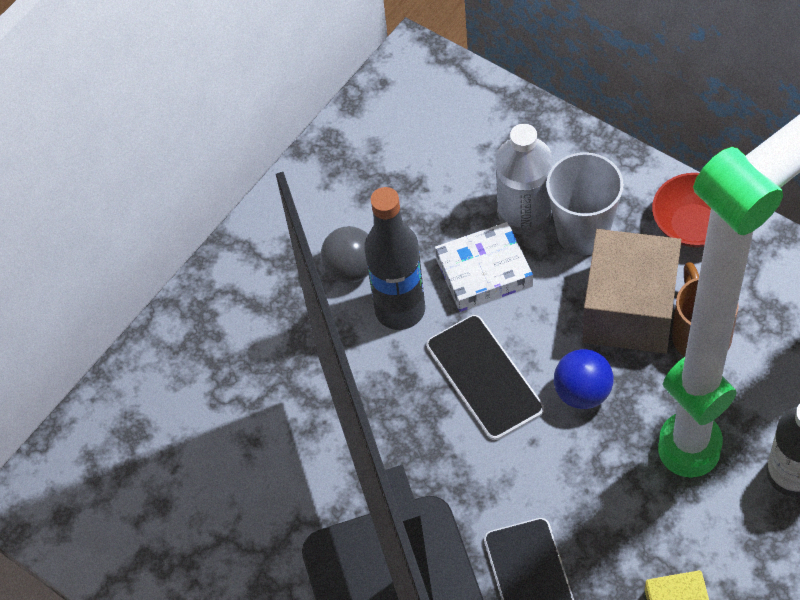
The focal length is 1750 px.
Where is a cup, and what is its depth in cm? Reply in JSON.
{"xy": [583, 194], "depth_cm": 207.2}
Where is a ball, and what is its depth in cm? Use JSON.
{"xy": [583, 379], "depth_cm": 191.9}
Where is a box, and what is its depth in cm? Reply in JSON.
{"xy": [631, 290], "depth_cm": 195.0}
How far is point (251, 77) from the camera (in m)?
2.110
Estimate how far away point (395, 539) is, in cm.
148.4
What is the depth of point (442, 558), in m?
1.881
